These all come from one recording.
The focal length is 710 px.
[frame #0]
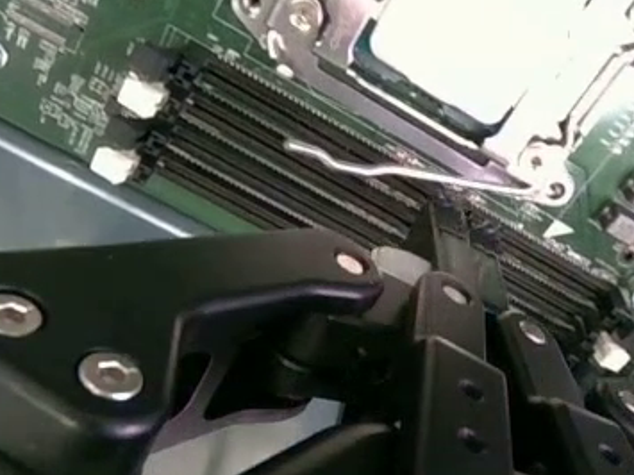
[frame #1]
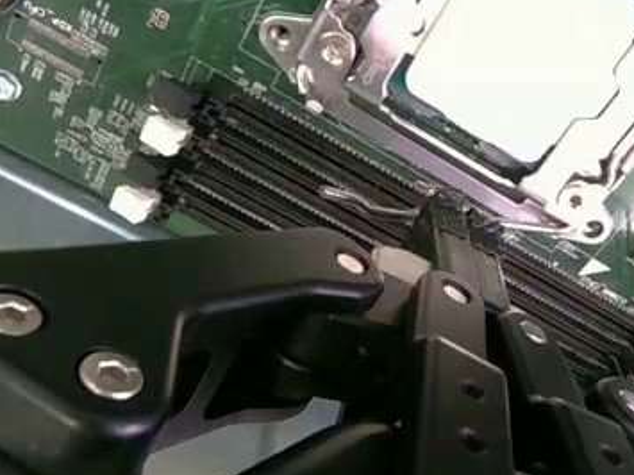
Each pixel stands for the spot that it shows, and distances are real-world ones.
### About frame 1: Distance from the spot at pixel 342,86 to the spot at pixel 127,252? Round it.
9 cm.

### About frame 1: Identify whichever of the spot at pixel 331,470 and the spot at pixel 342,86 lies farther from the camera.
The spot at pixel 342,86.

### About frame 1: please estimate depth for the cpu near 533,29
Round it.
15 cm.

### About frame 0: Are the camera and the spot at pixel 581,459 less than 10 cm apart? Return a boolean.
True

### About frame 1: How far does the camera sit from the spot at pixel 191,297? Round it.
9 cm.

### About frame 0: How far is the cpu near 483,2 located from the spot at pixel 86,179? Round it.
12 cm.

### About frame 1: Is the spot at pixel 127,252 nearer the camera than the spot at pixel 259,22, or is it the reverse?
The spot at pixel 127,252.

